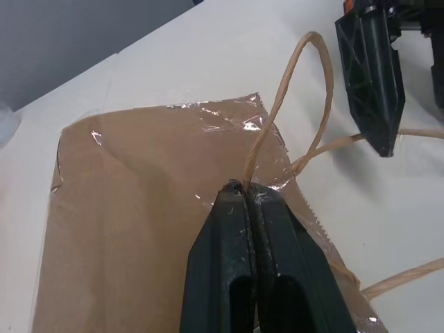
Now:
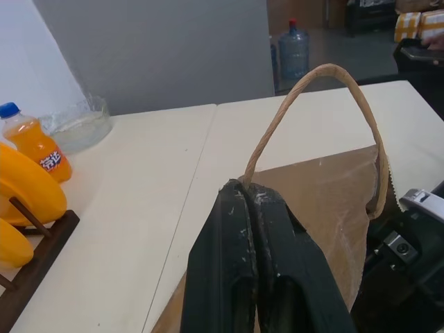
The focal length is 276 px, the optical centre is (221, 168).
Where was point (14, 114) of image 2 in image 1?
out of view
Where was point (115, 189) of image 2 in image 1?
[26, 181]
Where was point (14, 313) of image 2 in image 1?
out of view
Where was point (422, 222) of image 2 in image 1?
moved
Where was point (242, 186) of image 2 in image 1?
on the gripper
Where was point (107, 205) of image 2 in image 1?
[19, 201]
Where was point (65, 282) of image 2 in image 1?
out of view
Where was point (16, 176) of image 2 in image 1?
out of view
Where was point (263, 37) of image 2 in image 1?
out of view
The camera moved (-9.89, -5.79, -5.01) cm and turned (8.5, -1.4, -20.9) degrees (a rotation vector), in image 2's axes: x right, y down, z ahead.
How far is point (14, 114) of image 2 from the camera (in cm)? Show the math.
Match in image 1: out of view, so can't triangulate
Depth ≈ 42.1 cm
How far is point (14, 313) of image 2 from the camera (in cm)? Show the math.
Match in image 1: out of view, so can't triangulate
Depth ≈ 30.4 cm
